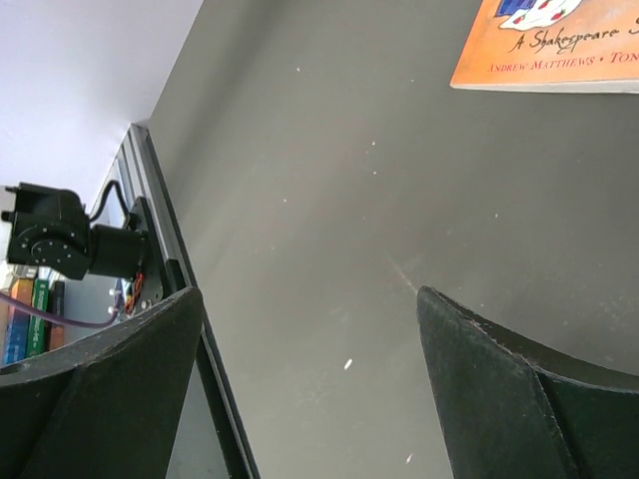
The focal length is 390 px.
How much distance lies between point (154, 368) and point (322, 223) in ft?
0.630

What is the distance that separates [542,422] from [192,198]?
0.438m

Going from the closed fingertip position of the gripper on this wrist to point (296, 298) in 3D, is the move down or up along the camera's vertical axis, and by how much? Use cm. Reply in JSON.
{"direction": "down", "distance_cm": 2.1}

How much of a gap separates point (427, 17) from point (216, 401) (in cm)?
33.9

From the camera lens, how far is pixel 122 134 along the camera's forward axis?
2.265ft

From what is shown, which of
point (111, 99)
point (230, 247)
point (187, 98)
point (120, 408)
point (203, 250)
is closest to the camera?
point (120, 408)

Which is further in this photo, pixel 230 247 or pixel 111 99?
pixel 111 99

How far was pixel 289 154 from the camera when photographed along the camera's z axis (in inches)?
12.98

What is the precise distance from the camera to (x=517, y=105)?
195 millimetres

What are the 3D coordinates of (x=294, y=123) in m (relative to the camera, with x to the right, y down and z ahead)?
(-0.022, -0.102, 0.332)

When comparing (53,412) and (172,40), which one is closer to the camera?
(53,412)

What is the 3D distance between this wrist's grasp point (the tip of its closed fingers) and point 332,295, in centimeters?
11.6

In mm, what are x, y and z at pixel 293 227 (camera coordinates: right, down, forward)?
(-21, -12, 307)

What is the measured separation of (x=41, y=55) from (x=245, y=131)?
409mm

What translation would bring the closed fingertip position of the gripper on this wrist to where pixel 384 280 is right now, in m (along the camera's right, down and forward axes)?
(0.043, 0.003, 0.085)

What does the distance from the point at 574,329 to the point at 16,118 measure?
0.766 m

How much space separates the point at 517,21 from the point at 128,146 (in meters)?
0.640

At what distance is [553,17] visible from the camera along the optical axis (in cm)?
18.2

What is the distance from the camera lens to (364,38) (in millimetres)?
287

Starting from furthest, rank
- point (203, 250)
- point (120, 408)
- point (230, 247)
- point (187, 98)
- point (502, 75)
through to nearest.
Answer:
point (187, 98) → point (203, 250) → point (230, 247) → point (502, 75) → point (120, 408)

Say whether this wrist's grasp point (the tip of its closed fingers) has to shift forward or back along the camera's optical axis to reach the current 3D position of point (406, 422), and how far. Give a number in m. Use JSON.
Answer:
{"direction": "forward", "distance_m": 0.057}

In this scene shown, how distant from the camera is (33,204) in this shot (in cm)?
40.8

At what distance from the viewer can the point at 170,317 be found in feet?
0.376

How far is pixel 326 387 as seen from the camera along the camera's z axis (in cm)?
25.1

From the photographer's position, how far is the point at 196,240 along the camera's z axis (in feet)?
1.399

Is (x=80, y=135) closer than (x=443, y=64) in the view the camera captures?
No

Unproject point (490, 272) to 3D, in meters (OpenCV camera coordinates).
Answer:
(0.083, 0.015, 0.189)
